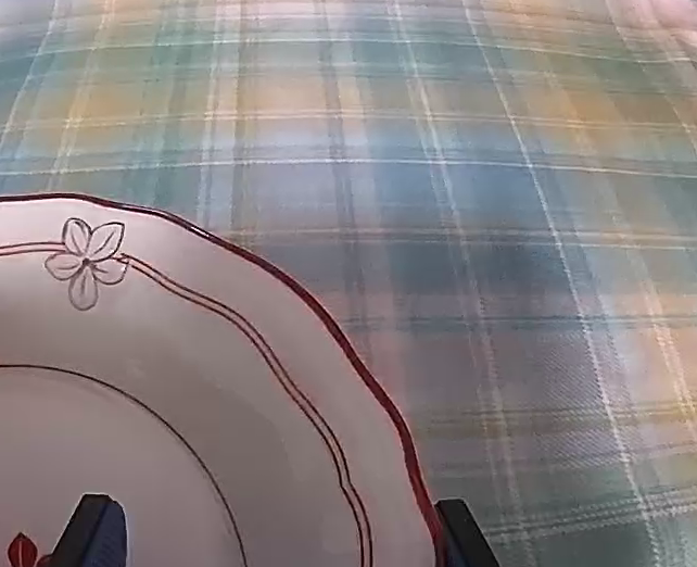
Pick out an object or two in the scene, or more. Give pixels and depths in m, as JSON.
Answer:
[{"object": "plaid tablecloth", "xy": [655, 253], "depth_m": 0.190}]

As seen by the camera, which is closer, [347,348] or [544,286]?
[347,348]

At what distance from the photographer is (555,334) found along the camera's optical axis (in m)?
0.168

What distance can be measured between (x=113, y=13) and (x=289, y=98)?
0.094 meters

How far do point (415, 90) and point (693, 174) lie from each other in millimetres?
103

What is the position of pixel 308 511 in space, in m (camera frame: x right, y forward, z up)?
(-0.006, 0.111, -0.039)

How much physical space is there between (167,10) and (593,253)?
185 millimetres

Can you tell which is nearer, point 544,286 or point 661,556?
point 661,556

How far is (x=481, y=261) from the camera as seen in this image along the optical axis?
18.1cm

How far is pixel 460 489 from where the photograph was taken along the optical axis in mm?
141

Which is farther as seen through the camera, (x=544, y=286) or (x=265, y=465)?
(x=544, y=286)

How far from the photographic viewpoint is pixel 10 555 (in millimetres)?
116

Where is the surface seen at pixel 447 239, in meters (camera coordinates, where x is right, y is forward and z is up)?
(0.028, 0.185, 0.012)

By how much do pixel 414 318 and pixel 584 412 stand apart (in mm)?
49

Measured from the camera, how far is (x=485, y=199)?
0.197 m

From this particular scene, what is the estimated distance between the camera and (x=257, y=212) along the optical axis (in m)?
0.186

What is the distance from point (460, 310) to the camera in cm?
17.1

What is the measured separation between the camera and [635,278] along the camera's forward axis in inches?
7.19
